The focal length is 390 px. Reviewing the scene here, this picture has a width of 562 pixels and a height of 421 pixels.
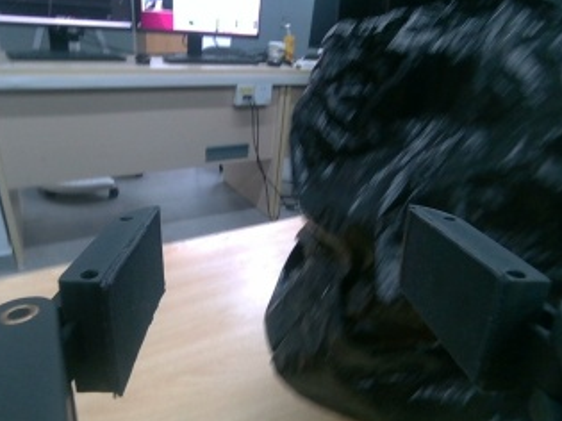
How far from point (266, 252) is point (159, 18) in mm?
1498

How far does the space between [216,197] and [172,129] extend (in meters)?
0.67

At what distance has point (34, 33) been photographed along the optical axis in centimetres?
163.1

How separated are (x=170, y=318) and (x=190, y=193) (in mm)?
1781

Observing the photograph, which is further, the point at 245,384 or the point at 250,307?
the point at 250,307

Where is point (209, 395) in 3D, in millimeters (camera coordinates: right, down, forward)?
(-65, 166, 342)

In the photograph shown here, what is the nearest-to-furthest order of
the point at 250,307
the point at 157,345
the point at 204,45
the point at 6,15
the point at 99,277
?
the point at 99,277 → the point at 157,345 → the point at 250,307 → the point at 6,15 → the point at 204,45

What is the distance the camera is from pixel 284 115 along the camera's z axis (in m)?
1.77

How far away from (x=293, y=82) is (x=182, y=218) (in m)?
0.83

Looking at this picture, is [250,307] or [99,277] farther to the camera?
[250,307]

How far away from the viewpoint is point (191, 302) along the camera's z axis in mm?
454

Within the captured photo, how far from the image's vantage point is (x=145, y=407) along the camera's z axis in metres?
0.32

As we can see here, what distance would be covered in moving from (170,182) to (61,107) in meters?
1.00

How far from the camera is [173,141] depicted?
1.55 metres

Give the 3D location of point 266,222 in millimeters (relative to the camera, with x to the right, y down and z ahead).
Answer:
(-78, 58, 1949)

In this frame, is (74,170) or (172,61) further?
(172,61)

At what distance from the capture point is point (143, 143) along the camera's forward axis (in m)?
1.49

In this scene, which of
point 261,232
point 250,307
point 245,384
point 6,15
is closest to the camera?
point 245,384

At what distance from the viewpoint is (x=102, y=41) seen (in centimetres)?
194.7

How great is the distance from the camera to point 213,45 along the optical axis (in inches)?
80.15

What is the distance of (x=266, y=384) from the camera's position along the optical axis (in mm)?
362

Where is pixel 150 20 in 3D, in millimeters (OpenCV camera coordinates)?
(-573, -833, 1641)

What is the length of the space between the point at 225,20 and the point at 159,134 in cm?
68.5
